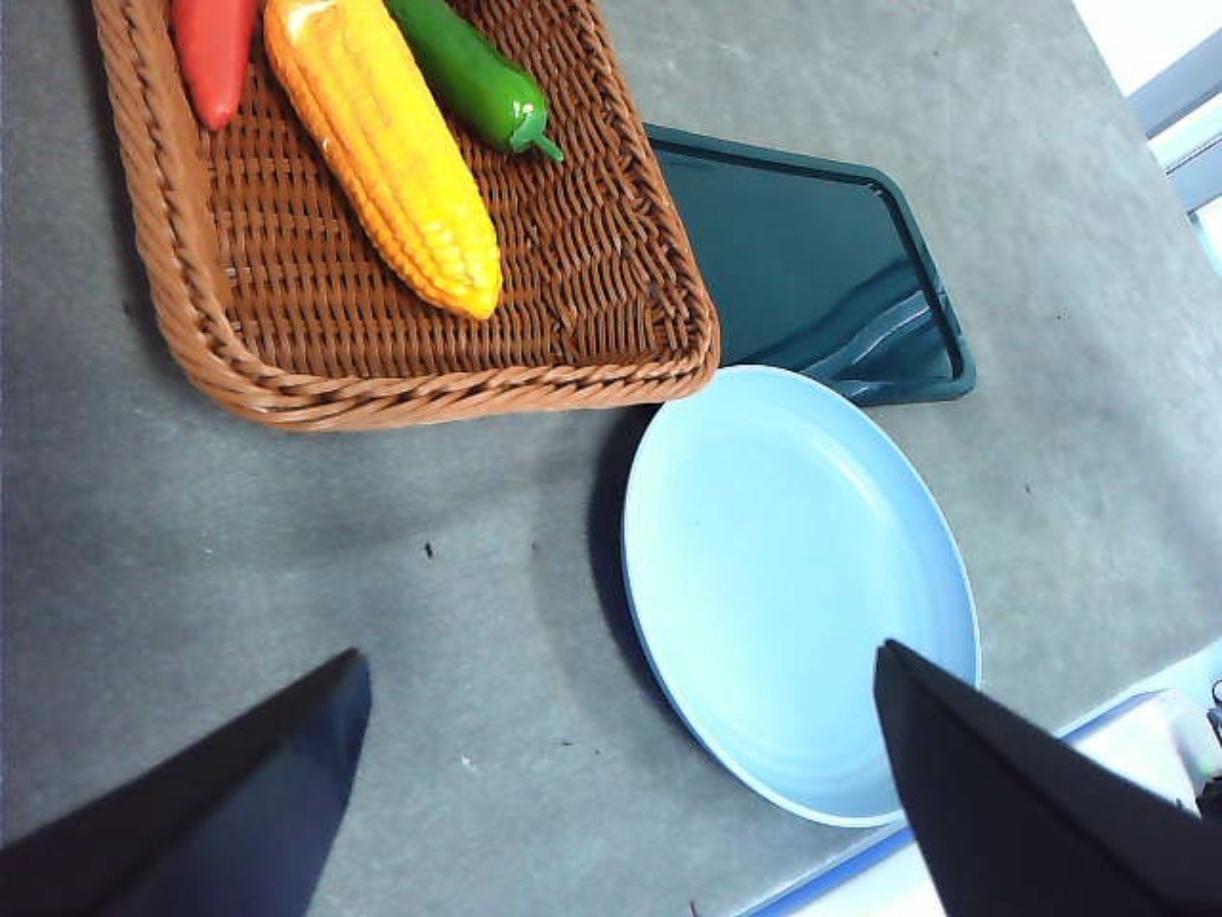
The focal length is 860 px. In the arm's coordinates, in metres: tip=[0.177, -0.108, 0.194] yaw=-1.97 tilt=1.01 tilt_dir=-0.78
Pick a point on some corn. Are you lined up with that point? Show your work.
Corn: pixel (340, 58)
Spot straight below the gripper: (324, 838)
Gap right in the picture ≈ -0.052 m
Gap up in the picture ≈ 0.235 m
Picture right, in the arm's axes = (cos(yaw), sin(yaw)) = (cos(-1.97), sin(-1.97)) = (-0.389, -0.921)
Picture up, in the arm's axes = (-sin(yaw), cos(yaw)) = (0.921, -0.389)
Move = gap right · picture right + gap up · picture up = -0.052 · (-0.389, -0.921) + 0.235 · (0.921, -0.389) = (0.237, -0.044) m
Goal = tip + move = (0.177, -0.108) + (0.237, -0.044) = (0.414, -0.152) m
Distance to move = √(0.237² + (-0.044)²) = 0.241 m
Lined up (within 0.02 m)? 0.241 ≥ 0.02, so no
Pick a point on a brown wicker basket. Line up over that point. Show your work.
Brown wicker basket: pixel (287, 319)
Spot straight below the gripper: (324, 838)
Gap right in the picture ≈ -0.047 m
Gap up in the picture ≈ 0.159 m
Picture right, in the arm's axes = (cos(yaw), sin(yaw)) = (cos(-1.97), sin(-1.97)) = (-0.389, -0.921)
Picture up, in the arm's axes = (-sin(yaw), cos(yaw)) = (0.921, -0.389)
Move = gap right · picture right + gap up · picture up = -0.047 · (-0.389, -0.921) + 0.159 · (0.921, -0.389) = (0.165, -0.019) m
Goal = tip + move = (0.177, -0.108) + (0.165, -0.019) = (0.342, -0.127) m
Distance to move = √(0.165² + (-0.019)²) = 0.166 m
Lined up already (within 0.02 m)? 0.166 ≥ 0.02, so no
